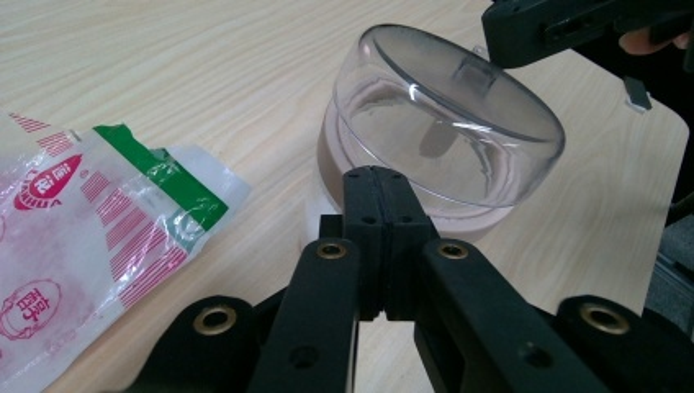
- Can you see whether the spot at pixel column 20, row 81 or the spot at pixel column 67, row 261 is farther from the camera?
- the spot at pixel column 20, row 81
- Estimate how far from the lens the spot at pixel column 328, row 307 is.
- 59 mm
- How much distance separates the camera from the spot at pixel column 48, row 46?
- 241 mm
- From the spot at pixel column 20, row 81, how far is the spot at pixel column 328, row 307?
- 274 mm
